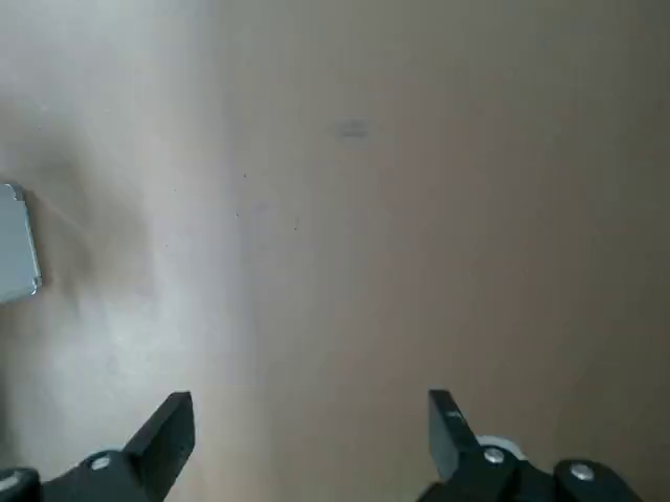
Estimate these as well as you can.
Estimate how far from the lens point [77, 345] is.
It's 62.3 cm away.

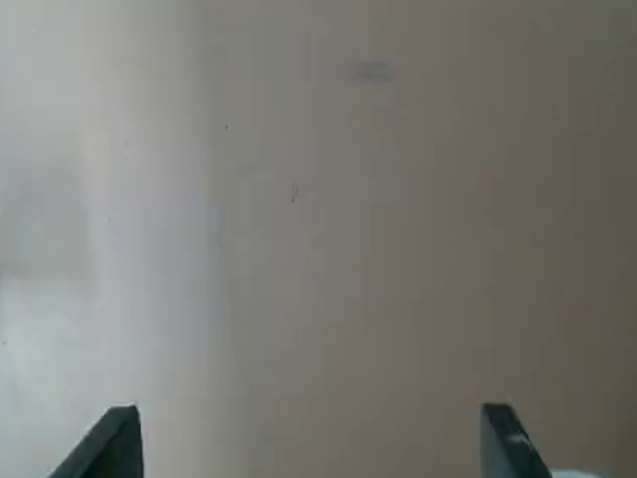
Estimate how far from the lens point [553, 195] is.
It's 61.4 cm away.

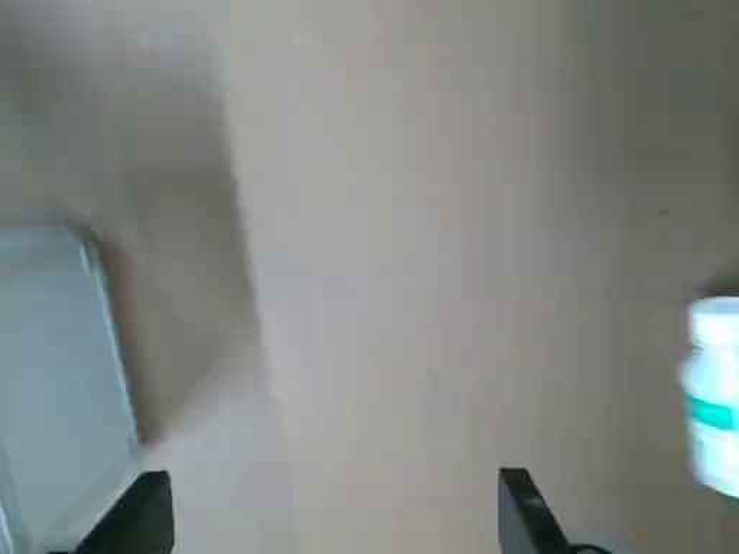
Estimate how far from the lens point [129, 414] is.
It's 35.9 cm away.

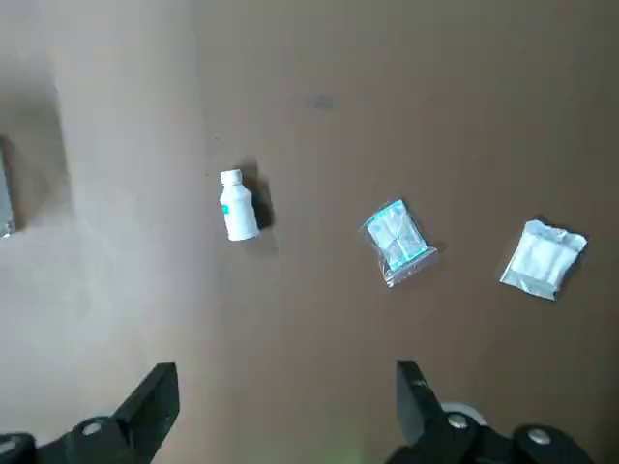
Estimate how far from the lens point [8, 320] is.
It's 62.2 cm away.

